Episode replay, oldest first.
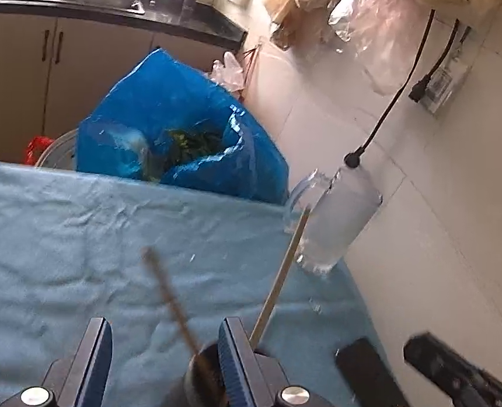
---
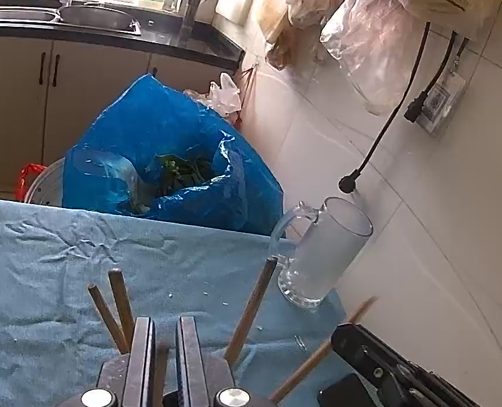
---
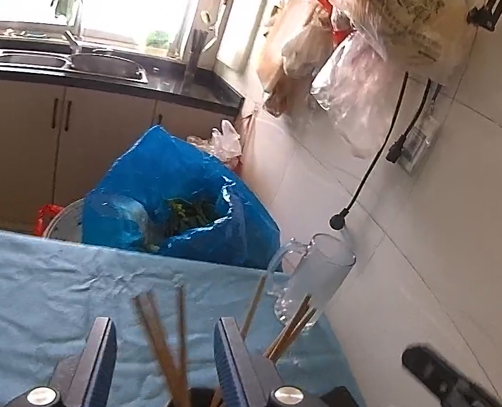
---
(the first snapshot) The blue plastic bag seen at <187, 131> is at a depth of 32.3 in.
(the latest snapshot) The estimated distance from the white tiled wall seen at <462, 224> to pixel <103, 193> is 27.4 in.
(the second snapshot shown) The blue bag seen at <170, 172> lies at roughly 31.0 in from the camera.
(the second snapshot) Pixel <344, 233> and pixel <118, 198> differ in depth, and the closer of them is pixel <344, 233>.
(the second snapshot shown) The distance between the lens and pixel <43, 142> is 49.8 in.
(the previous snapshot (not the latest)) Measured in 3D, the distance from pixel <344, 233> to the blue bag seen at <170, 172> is 18.2 in.
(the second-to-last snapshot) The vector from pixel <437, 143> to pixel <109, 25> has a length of 49.2 in.
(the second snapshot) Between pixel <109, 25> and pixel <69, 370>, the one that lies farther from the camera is pixel <109, 25>.
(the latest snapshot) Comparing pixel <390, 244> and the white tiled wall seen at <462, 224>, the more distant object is pixel <390, 244>.
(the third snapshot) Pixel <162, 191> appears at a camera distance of 33.0 in.
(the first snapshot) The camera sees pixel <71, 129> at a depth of 52.1 in.
